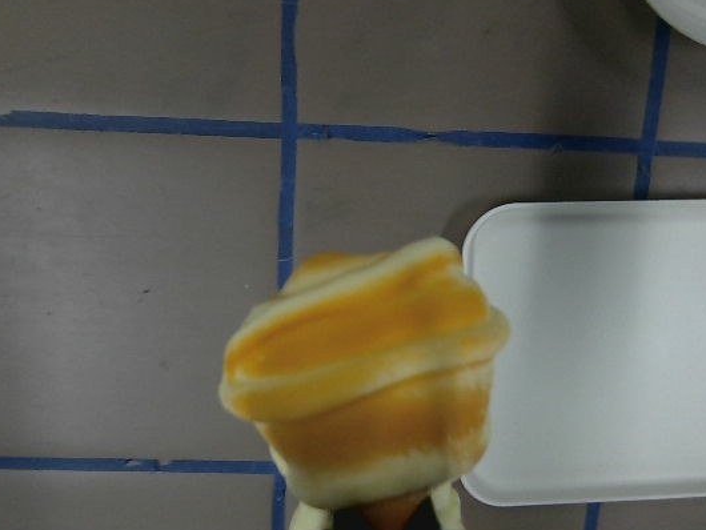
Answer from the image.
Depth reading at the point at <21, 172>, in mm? 388 mm
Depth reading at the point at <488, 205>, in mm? 415 mm
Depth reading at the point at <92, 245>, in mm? 401 mm
